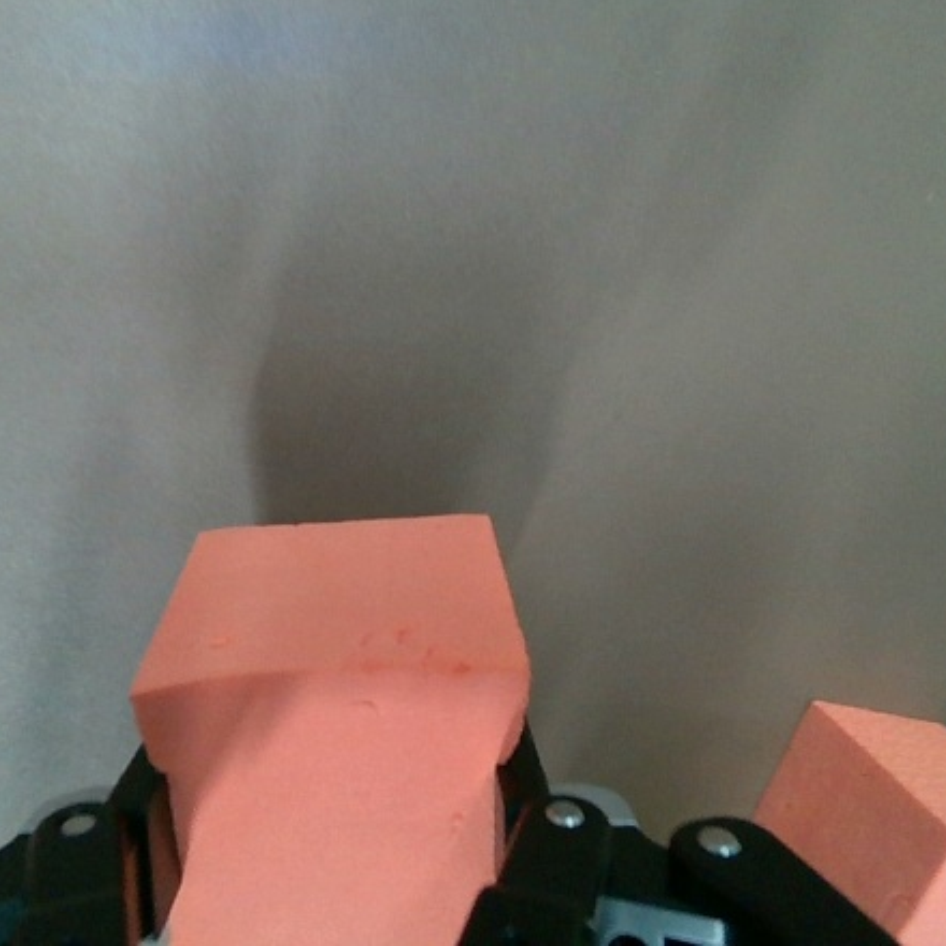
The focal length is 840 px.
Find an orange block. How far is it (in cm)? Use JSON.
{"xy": [330, 693], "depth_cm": 12.5}
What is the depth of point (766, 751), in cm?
27.4
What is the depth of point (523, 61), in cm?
18.9
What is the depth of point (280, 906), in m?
0.135
